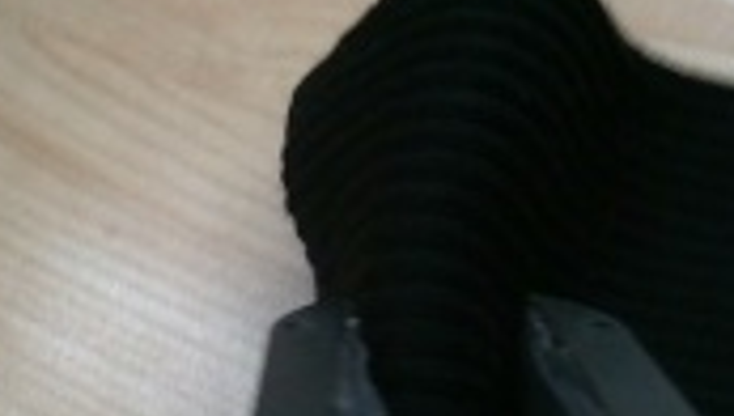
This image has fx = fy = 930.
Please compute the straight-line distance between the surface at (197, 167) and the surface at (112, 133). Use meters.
In the real scene, the surface at (197, 167) and the surface at (112, 133) are separated by 0.017 metres, point to point.
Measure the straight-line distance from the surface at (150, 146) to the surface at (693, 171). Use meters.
The straight-line distance between the surface at (150, 146) and the surface at (693, 171) is 0.089 metres.
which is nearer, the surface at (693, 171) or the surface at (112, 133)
Of the surface at (693, 171) and the surface at (112, 133), the lower depth value goes to the surface at (693, 171).
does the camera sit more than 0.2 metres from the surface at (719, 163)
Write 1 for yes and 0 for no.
0
